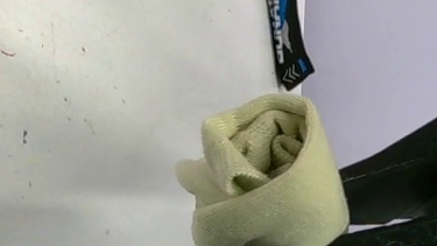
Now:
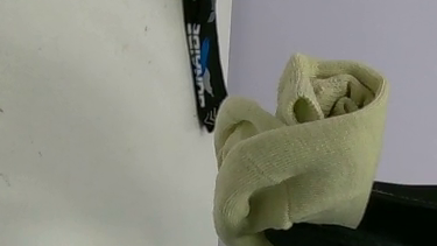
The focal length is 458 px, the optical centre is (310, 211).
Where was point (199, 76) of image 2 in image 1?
[278, 29]
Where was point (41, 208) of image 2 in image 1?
[125, 159]
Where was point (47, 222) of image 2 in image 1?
[131, 175]
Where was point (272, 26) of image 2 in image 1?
out of view
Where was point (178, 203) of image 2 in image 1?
hidden
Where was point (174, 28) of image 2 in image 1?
out of view
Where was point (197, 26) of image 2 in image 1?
out of view
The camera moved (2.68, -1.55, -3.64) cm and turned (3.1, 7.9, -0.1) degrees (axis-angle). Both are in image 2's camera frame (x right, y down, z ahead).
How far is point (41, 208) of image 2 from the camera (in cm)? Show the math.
In image 1: (125, 159)
Lens distortion: small
Corrected for the turn = (125, 159) rotated by (-3.1, -7.9, 0.1) degrees = (48, 181)
Shift in y = 181 - 208 = -27 px
Pixels from centre = 181 - 211 = -30 px
Depth = (focal length * move down - pixels from centre * move ahead) / shift = (458 * (-1.55) - (-30) * (-3.64)) / (-27) = (-709.9 - 109.2) / (-27) = -819.1 / (-27) = 30.3 cm
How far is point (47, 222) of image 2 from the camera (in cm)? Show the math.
In image 1: (131, 175)
Lens distortion: small
Corrected for the turn = (131, 175) rotated by (-3.1, -7.9, 0.1) degrees = (54, 198)
Shift in y = 198 - 222 = -24 px
Pixels from centre = 198 - 211 = -13 px
Depth = (focal length * move down - pixels from centre * move ahead) / shift = (458 * (-1.55) - (-13) * (-3.64)) / (-24) = (-709.9 - 47.32) / (-24) = -757.22 / (-24) = 31.6 cm
